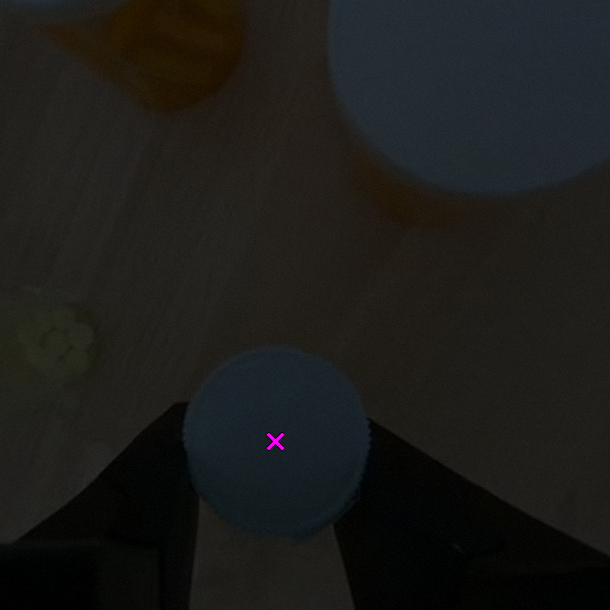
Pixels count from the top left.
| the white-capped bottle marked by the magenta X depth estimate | 8.5 cm. |
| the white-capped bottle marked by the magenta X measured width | 2.6 cm. |
